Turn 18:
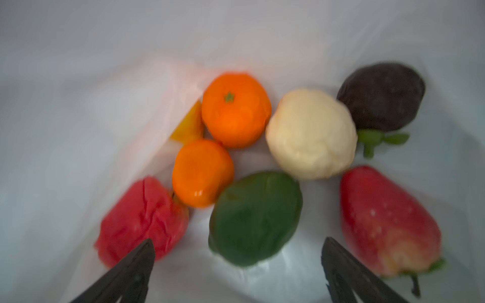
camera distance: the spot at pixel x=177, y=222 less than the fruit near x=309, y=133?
no

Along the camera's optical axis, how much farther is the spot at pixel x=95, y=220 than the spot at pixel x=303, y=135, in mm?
82 millimeters

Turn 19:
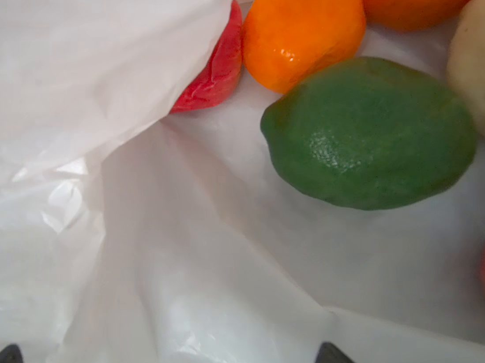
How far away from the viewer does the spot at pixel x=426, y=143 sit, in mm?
134 millimeters

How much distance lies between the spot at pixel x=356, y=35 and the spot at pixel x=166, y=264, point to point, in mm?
159 millimeters

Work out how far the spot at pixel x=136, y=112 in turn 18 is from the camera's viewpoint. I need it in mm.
232 millimeters

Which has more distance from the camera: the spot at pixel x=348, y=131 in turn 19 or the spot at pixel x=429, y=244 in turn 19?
the spot at pixel x=429, y=244 in turn 19

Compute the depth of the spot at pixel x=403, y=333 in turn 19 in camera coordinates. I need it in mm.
175 millimeters

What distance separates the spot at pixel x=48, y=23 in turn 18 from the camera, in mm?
316 millimeters

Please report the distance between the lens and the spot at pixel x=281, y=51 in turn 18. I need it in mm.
212 millimeters

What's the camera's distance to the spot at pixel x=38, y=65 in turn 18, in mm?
293 millimeters

